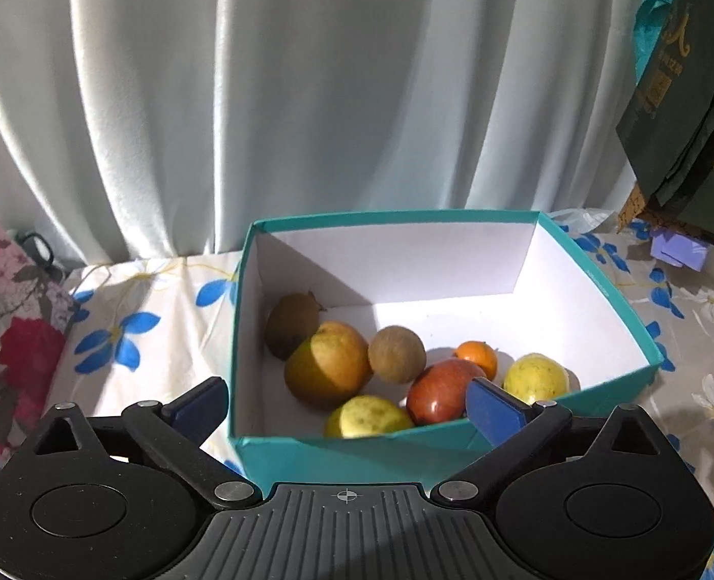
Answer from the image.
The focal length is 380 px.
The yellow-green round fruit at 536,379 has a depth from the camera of 255 millimeters.
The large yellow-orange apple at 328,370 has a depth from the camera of 257 millimeters.
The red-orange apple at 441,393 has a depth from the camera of 247 millimeters.
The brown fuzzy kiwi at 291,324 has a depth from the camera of 328 millimeters.
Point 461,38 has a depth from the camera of 355 millimeters.
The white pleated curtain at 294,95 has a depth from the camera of 358 millimeters.
